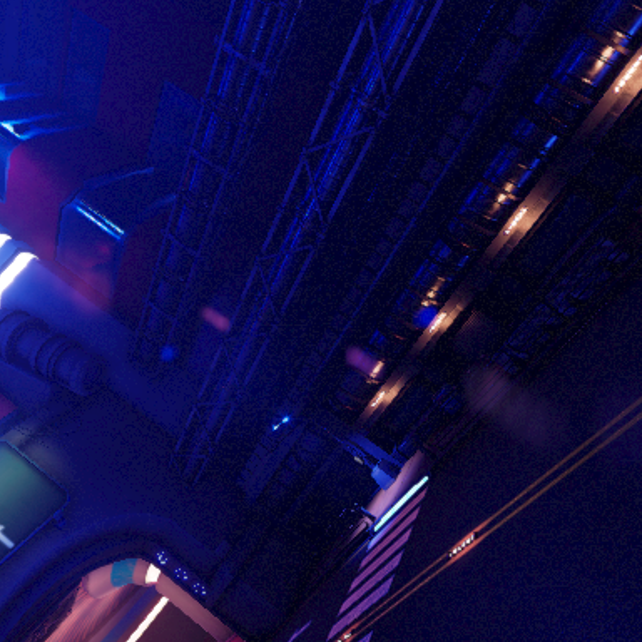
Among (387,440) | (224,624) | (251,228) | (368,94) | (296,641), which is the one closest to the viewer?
(368,94)

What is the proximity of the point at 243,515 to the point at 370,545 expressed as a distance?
1237 cm

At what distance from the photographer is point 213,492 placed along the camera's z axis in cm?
3256

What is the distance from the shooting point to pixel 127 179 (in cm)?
3706

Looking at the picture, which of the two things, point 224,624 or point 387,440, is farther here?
point 224,624

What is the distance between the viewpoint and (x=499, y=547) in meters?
11.5

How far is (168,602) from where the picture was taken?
65.2 meters

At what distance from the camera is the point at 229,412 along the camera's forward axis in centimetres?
2775

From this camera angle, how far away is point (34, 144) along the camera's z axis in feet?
115

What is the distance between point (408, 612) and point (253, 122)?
2087cm

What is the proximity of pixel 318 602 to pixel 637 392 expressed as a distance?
18947mm

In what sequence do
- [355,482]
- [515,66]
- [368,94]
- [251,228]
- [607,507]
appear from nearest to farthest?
1. [607,507]
2. [515,66]
3. [368,94]
4. [355,482]
5. [251,228]

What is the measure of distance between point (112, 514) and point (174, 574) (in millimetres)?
6738

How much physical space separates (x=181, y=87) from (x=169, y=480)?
25.7m

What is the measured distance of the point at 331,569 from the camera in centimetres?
2591

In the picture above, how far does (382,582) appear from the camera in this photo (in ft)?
57.0

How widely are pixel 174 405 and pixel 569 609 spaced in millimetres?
29297

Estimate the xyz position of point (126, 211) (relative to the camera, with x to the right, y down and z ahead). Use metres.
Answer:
(-12.83, -7.10, 34.22)

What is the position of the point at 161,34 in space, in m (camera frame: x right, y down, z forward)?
(-10.54, -18.62, 34.73)

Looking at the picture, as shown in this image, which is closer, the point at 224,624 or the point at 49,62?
the point at 224,624

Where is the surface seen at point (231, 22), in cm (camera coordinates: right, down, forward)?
(-386, -1249, 2265)

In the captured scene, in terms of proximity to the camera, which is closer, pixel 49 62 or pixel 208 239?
pixel 208 239

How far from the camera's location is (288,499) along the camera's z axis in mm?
31602
